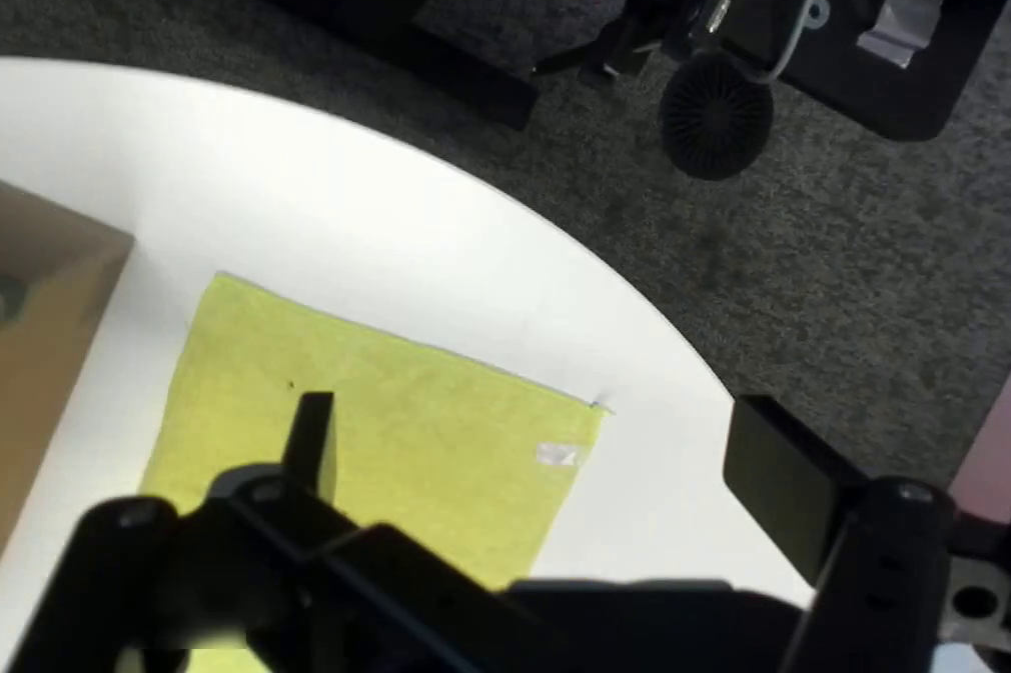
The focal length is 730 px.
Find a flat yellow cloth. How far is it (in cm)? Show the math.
Position in the image: (402, 384)
Edge pixels: (172, 382), (556, 515)
Apparent span = sqrt((556 - 172)**2 + (515 - 382)**2) = 406 px
Physical span ~ 31.0 cm
Distance = focal length * physical span / apparent span = 730 * 31.0 / 406 = 55.7 cm
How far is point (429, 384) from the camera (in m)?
0.540
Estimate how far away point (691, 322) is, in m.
1.441
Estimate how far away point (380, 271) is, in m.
0.517
